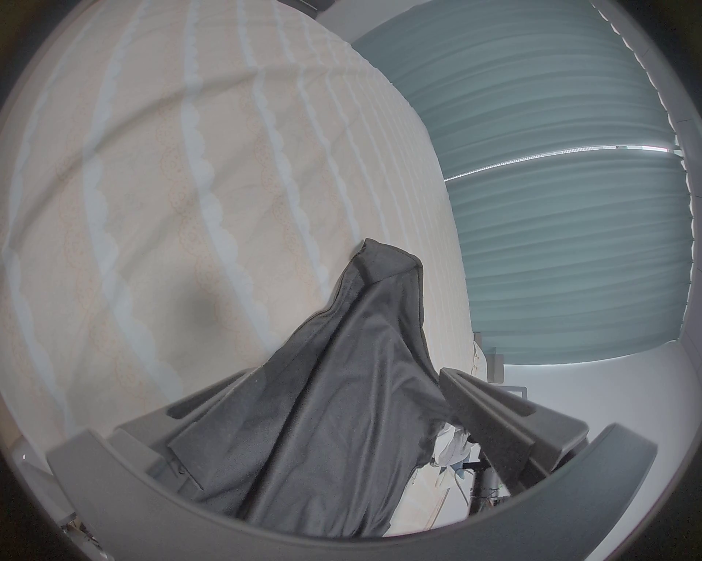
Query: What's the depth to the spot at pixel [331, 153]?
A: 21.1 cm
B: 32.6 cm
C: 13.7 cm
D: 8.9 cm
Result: A
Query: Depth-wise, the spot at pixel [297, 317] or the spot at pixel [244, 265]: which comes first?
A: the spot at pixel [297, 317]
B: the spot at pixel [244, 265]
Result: B
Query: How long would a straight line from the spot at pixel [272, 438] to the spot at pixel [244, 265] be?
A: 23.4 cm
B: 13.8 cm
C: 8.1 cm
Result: B
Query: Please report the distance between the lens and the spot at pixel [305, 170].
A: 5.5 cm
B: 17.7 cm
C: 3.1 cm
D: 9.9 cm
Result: B
